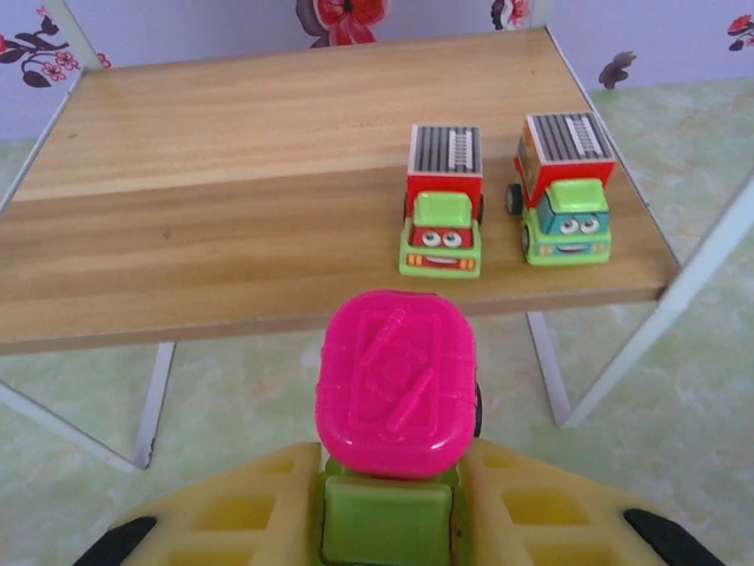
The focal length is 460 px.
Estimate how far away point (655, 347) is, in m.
0.329
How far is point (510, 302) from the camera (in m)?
0.172
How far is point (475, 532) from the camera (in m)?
0.066
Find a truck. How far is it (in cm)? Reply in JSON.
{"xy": [563, 159], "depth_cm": 15.8}
